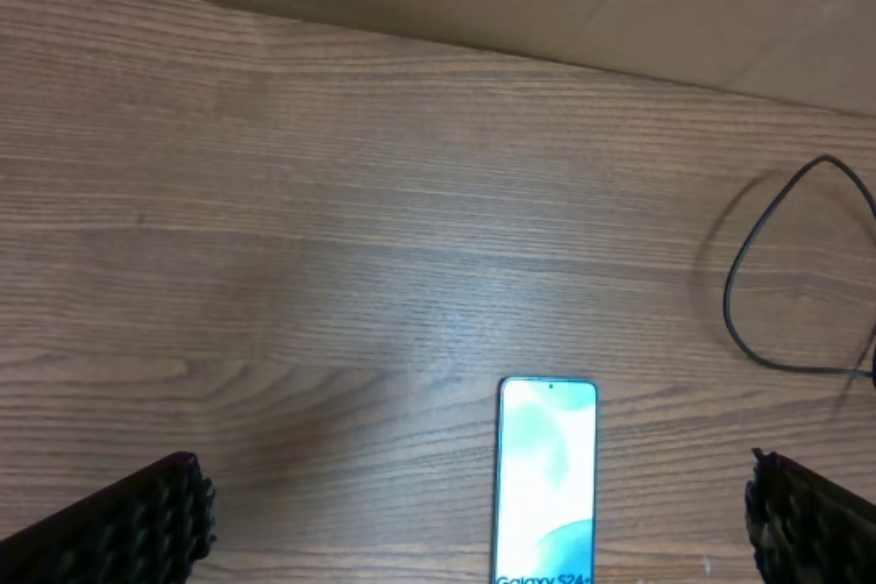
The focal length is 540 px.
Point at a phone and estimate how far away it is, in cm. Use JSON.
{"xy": [548, 407], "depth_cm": 39.2}
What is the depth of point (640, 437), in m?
0.41
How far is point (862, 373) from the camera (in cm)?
46.1
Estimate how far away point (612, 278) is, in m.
0.42
